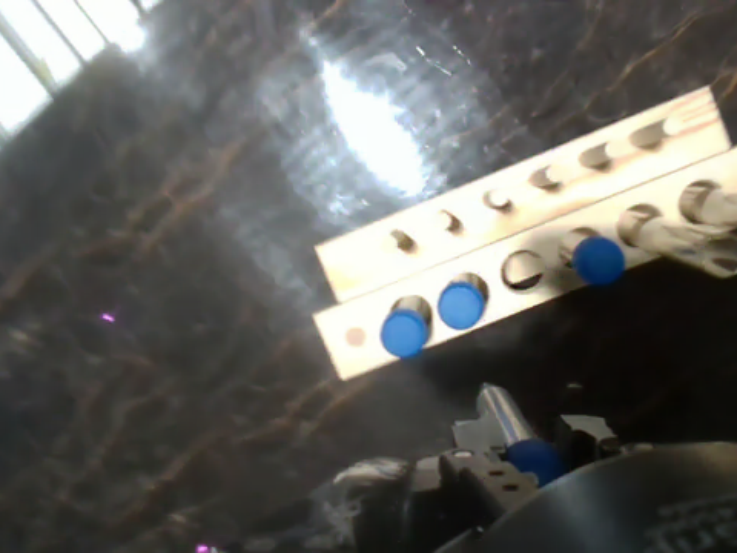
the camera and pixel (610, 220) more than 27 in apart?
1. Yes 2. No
2
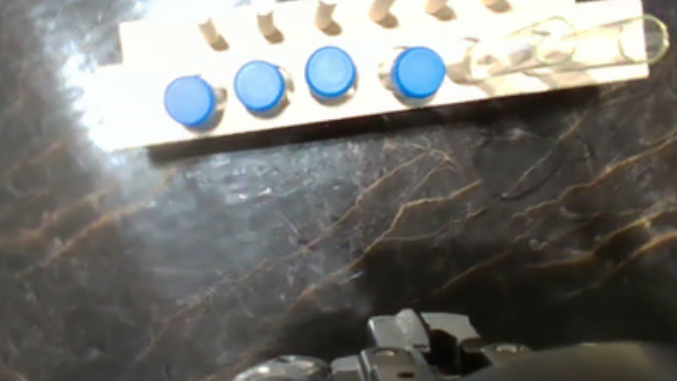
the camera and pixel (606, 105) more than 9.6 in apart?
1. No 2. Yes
2
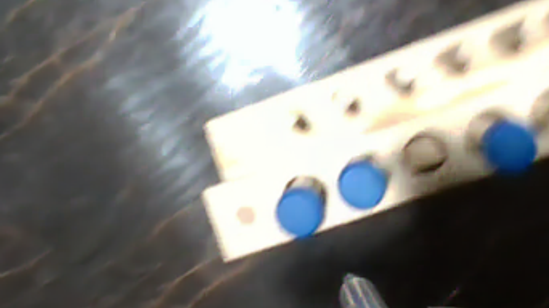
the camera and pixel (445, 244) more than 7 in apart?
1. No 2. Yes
2
